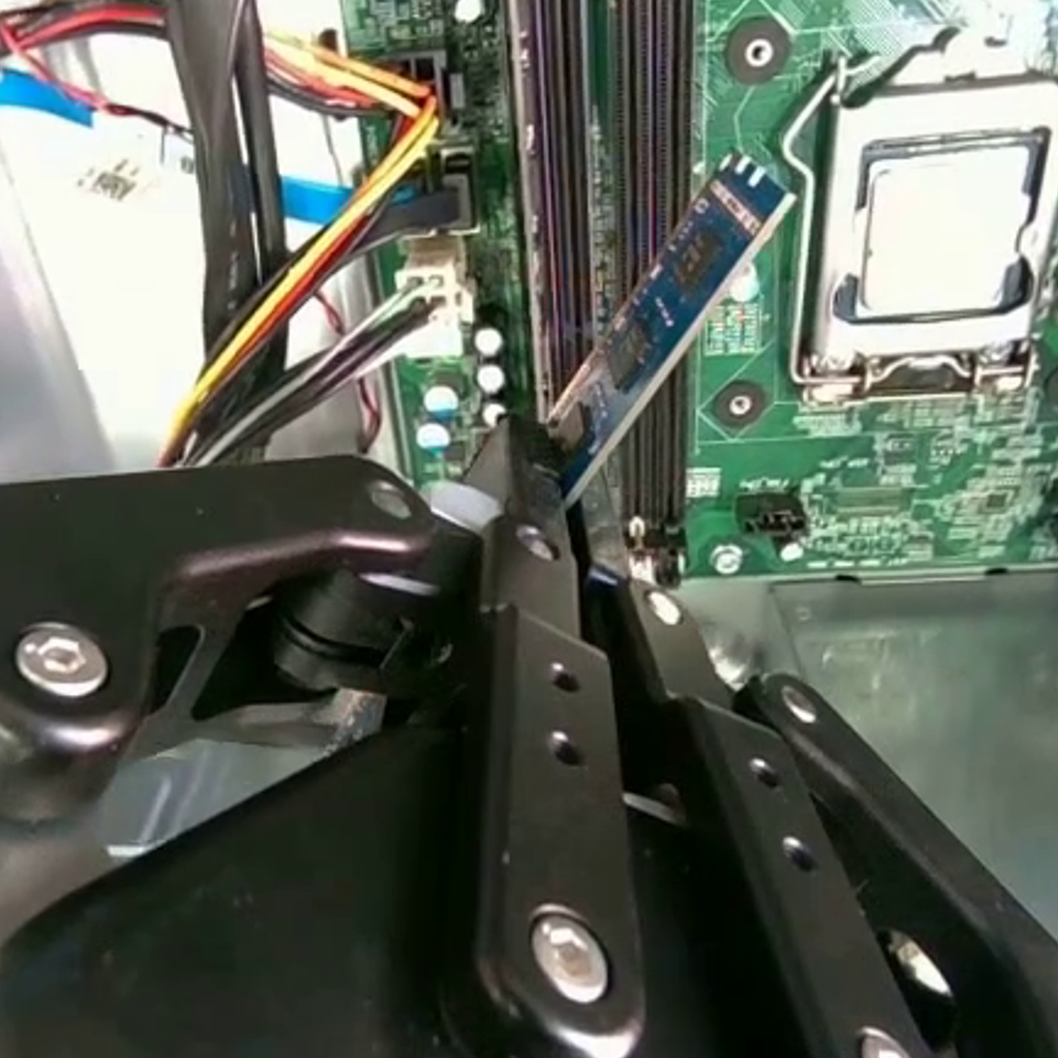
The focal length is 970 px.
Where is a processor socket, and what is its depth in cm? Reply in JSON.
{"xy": [946, 155], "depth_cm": 19.1}
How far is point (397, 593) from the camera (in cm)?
11.1
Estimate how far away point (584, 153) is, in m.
0.195
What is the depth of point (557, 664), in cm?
9.7
